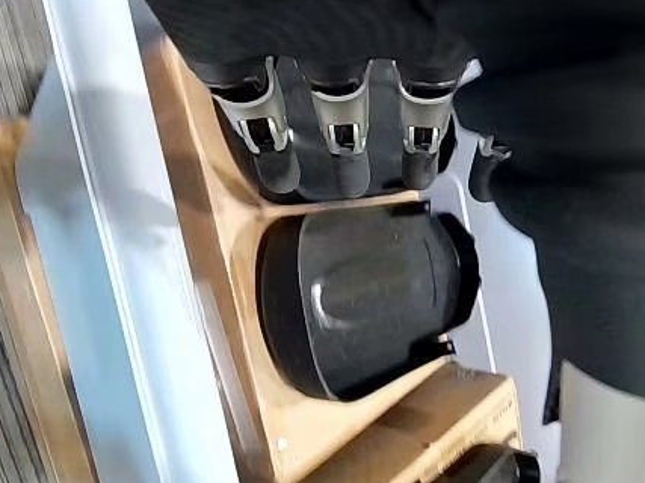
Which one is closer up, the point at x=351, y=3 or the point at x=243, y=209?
the point at x=351, y=3

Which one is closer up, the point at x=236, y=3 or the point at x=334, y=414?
the point at x=236, y=3

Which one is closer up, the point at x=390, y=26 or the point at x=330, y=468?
the point at x=390, y=26

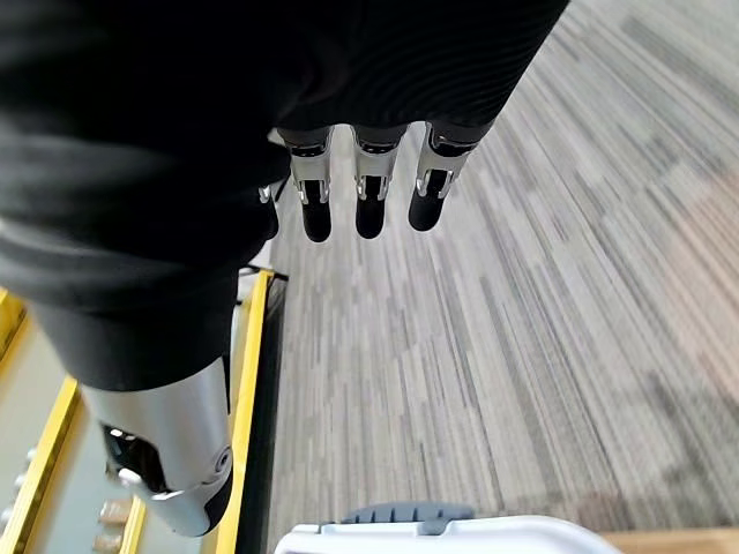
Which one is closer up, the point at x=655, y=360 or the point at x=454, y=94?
the point at x=454, y=94

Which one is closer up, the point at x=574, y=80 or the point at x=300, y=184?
the point at x=300, y=184

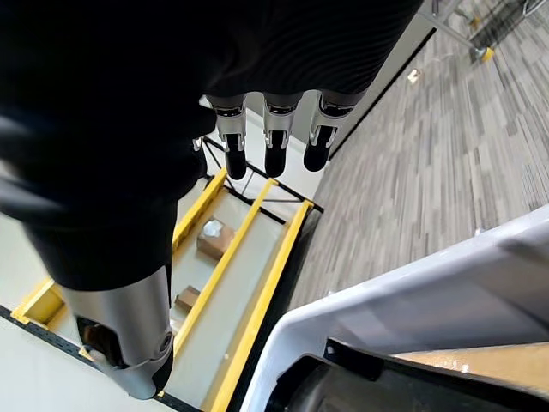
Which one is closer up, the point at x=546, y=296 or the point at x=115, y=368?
the point at x=115, y=368

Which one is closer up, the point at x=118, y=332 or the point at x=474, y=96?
the point at x=118, y=332

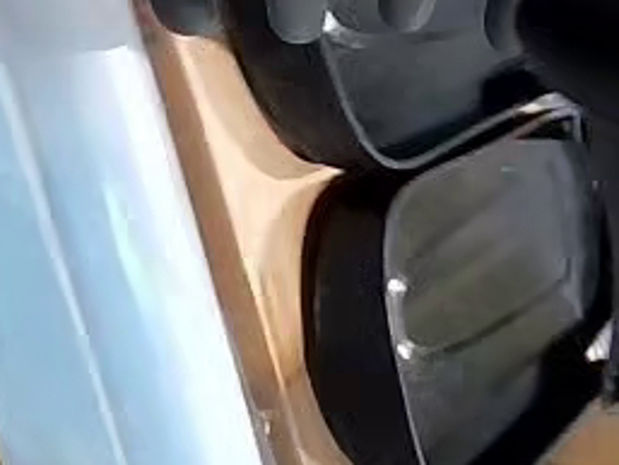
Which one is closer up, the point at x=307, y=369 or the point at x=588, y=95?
the point at x=588, y=95

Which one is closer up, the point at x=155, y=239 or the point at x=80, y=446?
the point at x=155, y=239

